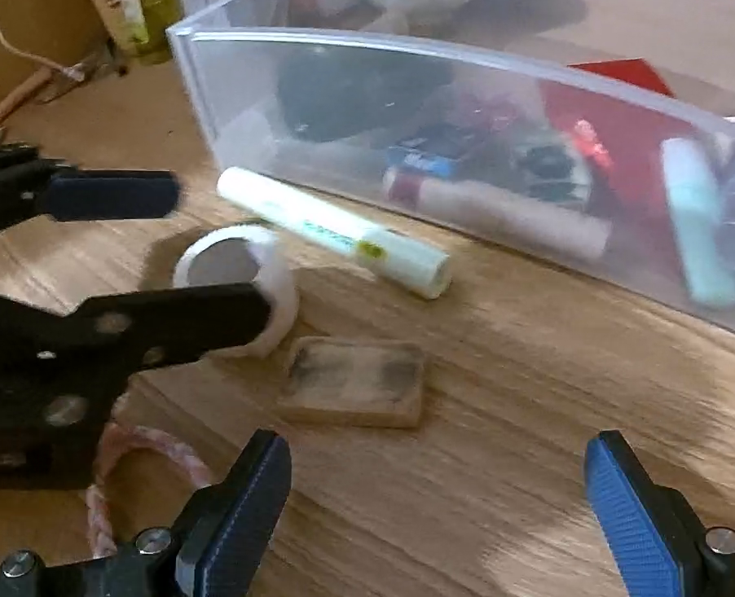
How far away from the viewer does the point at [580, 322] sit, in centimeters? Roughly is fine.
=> 15 cm, roughly.
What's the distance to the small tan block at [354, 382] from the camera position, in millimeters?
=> It's 137 mm away.
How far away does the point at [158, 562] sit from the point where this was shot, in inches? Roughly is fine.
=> 3 in or so.
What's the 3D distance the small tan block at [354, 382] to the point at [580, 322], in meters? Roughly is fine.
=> It comes to 0.07 m.
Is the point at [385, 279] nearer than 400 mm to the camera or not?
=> Yep
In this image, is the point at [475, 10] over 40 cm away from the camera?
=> Nope
